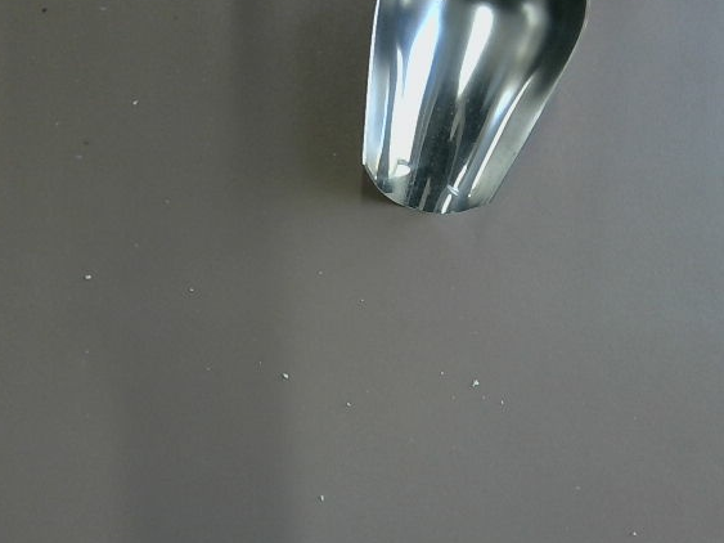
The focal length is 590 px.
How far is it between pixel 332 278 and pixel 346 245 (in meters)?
0.019

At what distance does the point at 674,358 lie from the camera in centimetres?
32.0

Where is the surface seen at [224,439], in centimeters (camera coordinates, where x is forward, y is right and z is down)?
(32.0, -7.4, 9.0)

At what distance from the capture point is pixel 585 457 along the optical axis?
0.322 metres

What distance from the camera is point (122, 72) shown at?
31.2cm

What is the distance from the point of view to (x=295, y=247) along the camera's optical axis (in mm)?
316

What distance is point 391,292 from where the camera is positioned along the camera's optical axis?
31.7cm

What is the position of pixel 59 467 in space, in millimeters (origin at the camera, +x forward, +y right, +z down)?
(319, -163, 106)

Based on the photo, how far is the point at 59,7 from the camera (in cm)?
31.0

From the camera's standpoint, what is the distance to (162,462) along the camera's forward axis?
0.320 meters

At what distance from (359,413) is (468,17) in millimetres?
208

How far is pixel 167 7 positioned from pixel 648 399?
1.082 feet

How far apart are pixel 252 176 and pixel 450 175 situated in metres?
0.104

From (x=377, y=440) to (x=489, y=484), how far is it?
0.065 metres

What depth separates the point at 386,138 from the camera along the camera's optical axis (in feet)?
0.959

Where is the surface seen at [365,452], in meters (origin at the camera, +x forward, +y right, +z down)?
(0.321, 0.002, 0.097)

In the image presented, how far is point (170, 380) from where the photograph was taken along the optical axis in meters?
0.318

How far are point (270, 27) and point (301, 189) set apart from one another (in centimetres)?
8.6
